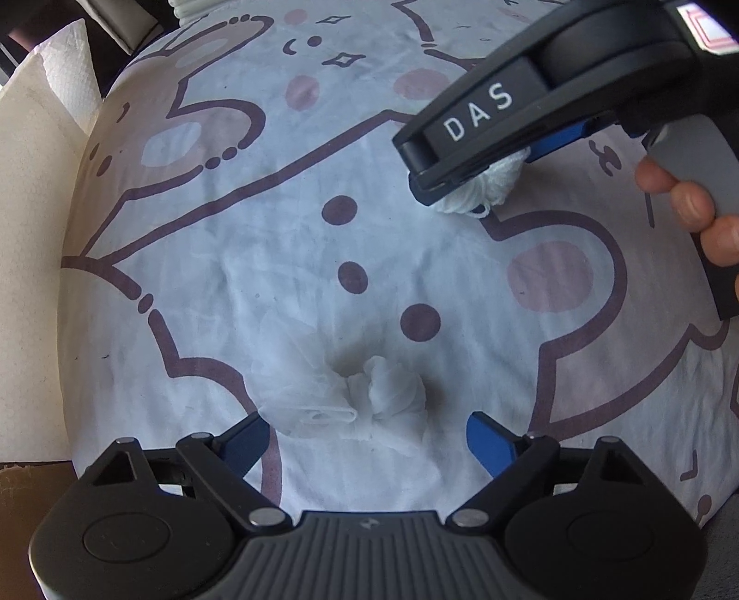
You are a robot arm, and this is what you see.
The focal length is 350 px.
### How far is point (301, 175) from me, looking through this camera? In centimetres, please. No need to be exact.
20 centimetres

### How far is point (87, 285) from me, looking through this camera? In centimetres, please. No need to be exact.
21 centimetres

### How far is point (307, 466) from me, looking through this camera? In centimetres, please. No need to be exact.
17 centimetres

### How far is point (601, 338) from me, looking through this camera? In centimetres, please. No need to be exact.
17 centimetres

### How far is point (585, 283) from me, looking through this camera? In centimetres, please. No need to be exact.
18 centimetres

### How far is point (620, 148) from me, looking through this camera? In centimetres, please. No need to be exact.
20 centimetres

